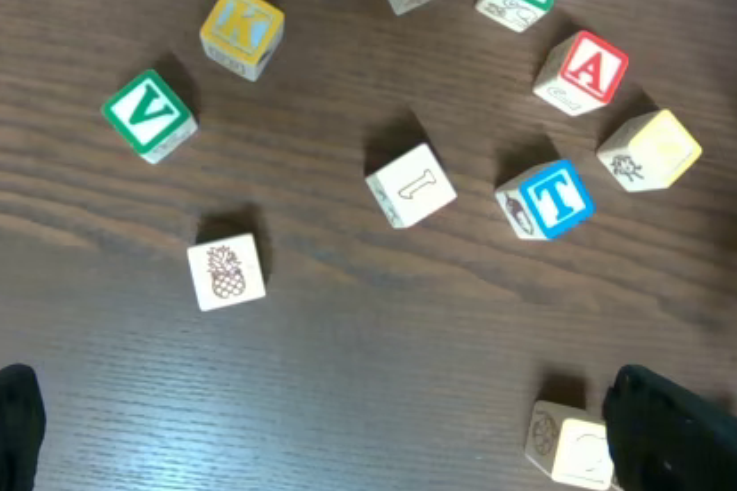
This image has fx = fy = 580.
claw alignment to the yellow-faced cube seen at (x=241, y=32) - 3.6 centimetres left and 2.2 centimetres up.
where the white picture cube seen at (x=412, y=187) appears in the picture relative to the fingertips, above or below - Above.
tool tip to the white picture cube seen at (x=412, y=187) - 18.9 centimetres.
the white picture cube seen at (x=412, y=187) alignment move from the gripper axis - 4.4 centimetres right and 4.5 centimetres down.
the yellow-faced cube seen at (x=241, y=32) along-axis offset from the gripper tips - 20.6 centimetres.
